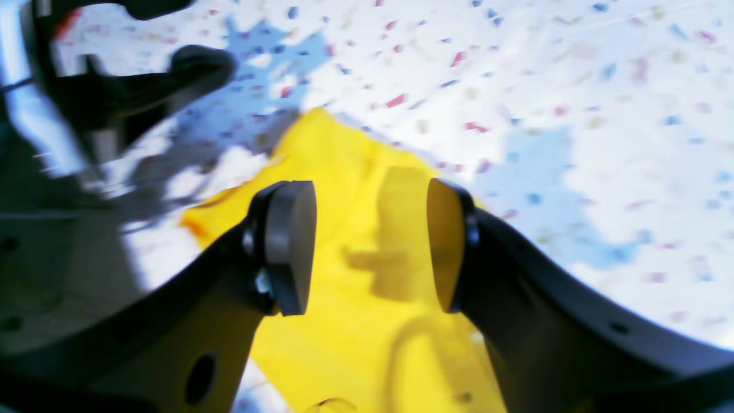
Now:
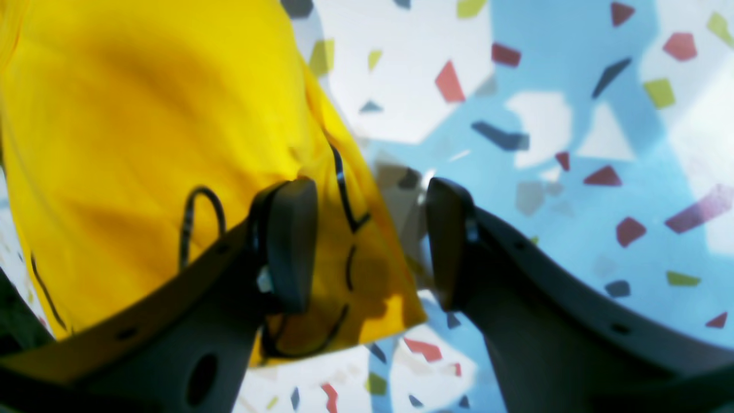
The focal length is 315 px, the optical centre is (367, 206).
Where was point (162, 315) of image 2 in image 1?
on the gripper
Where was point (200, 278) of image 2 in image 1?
on the gripper
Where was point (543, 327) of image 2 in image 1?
on the gripper
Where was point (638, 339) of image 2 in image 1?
on the gripper
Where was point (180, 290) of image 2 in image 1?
on the gripper
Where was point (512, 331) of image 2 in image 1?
on the gripper
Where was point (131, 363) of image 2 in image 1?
on the gripper
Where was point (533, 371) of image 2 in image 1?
on the gripper
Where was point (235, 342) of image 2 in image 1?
on the gripper
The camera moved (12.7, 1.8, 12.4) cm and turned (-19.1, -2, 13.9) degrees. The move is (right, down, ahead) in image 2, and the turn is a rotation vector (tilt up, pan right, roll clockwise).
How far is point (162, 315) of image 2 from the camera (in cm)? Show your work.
Same point in image 1: it moves with the camera, so can't triangulate
Depth by eye ~ 5.9 cm
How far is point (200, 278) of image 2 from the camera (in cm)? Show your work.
Same point in image 1: it moves with the camera, so can't triangulate
Depth by eye ~ 7.0 cm
